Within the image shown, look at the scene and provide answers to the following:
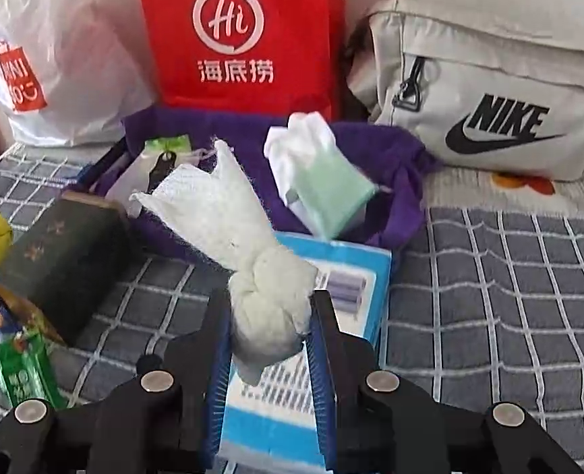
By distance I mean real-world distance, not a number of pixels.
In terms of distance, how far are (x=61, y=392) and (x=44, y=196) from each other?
0.276 metres

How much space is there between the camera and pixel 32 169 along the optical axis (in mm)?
480

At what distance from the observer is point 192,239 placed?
0.138 m

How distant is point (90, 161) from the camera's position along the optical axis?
0.490 meters

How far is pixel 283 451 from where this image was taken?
7.59 inches

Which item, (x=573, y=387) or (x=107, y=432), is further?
(x=573, y=387)

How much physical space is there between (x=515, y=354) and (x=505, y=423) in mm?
248

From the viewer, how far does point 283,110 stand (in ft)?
1.568

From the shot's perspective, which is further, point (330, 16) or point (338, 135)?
point (338, 135)

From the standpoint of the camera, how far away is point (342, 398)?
80 mm

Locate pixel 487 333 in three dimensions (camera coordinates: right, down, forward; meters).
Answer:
(0.147, 0.075, 0.283)

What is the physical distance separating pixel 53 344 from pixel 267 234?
0.268m

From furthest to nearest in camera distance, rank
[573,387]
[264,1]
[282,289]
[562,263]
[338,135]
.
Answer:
[338,135], [264,1], [562,263], [573,387], [282,289]

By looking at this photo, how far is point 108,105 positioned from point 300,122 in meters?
0.272

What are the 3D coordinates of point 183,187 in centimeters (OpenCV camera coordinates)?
(-4.0, -1.8, 15.0)

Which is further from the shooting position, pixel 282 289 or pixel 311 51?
pixel 311 51

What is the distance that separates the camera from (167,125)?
19.89 inches

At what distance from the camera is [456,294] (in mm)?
319

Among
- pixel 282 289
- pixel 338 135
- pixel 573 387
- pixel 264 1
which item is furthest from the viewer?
pixel 338 135

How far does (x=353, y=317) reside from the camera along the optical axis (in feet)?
0.815

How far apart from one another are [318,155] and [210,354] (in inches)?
11.49

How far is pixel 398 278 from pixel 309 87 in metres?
0.243

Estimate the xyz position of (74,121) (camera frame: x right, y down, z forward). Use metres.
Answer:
(-0.283, -0.146, 0.473)
